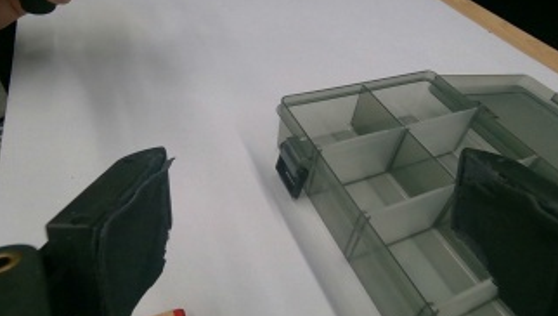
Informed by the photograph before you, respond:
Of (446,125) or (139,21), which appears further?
(139,21)

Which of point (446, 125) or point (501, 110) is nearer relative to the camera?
point (446, 125)

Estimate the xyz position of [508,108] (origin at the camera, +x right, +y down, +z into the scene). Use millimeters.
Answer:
(195, -42, 317)

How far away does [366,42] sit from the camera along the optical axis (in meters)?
0.395

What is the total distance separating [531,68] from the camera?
39.5 cm

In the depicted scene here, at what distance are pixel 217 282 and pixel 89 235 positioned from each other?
14.3cm

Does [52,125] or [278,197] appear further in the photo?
[52,125]

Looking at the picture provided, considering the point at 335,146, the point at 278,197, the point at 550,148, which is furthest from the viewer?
the point at 550,148

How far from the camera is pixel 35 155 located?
240 millimetres

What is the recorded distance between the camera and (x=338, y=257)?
21.2 cm

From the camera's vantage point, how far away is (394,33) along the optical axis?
0.418 metres

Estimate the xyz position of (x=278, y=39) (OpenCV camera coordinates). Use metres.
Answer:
(-0.001, -0.121, 0.380)

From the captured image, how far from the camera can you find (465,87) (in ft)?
1.034

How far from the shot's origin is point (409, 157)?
0.235 metres

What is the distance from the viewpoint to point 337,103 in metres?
0.260

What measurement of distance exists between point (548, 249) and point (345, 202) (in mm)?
124

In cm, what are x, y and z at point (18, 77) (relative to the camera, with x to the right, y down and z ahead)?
(-20.6, -6.4, 29.3)

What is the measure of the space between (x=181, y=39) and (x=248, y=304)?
0.266 metres

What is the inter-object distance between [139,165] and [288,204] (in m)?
0.159

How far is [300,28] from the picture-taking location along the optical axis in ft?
1.319

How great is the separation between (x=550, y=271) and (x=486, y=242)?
0.67 inches

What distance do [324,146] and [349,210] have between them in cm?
4.1

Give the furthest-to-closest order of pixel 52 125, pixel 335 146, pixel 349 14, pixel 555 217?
1. pixel 349 14
2. pixel 52 125
3. pixel 335 146
4. pixel 555 217
